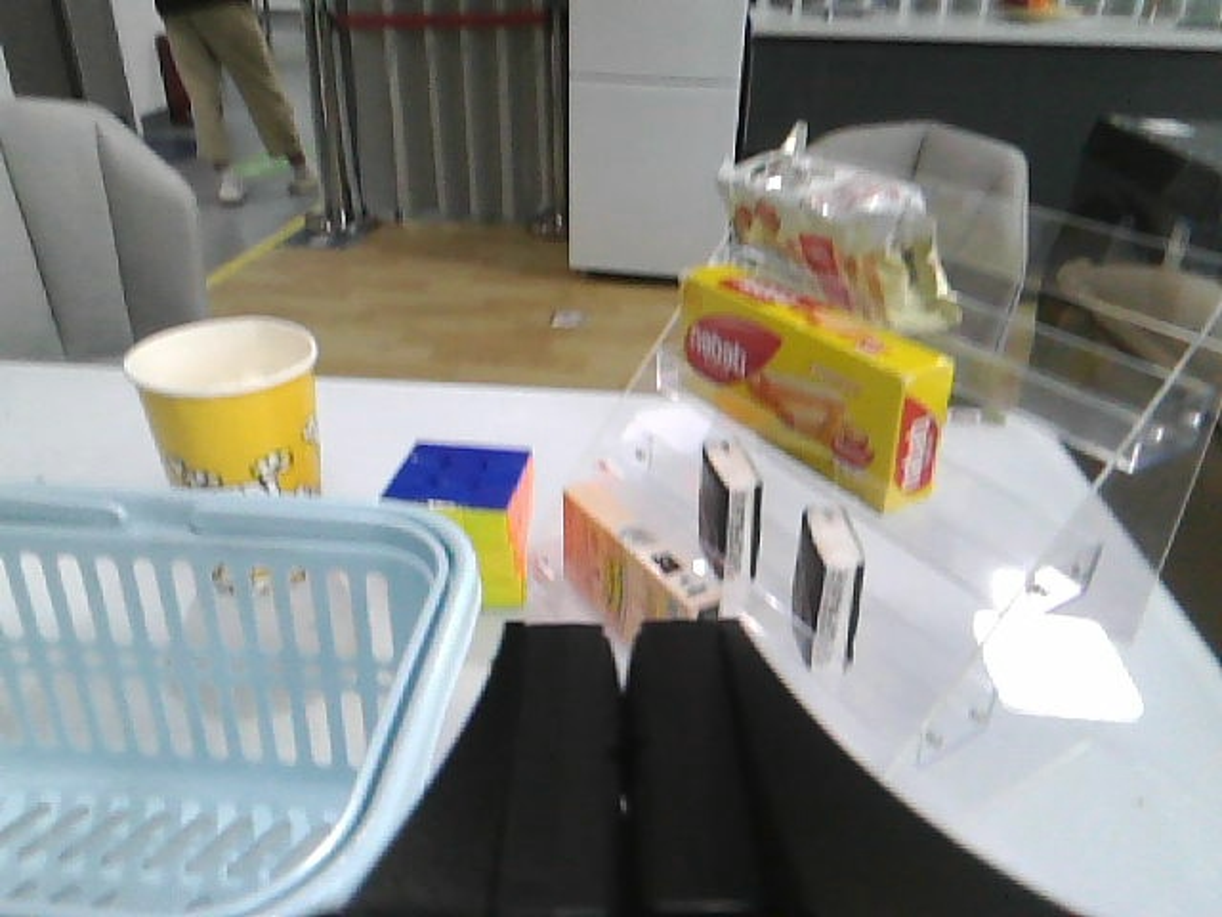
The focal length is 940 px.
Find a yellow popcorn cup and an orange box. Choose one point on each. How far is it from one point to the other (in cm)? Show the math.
Yellow popcorn cup: at (210, 428), depth ≈ 59.0 cm
Orange box: at (850, 396), depth ≈ 50.8 cm
Difference across the image ≈ 37.9 cm
Depth difference = 59.0 − 50.8 = 8.2 cm
Straight-line distance = √(difference across the image² + depth difference²) = √(37.9² + 8.2²) = 38.8 cm
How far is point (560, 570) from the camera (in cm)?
69.4
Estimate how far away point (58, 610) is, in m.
0.468
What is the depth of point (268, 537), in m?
0.448
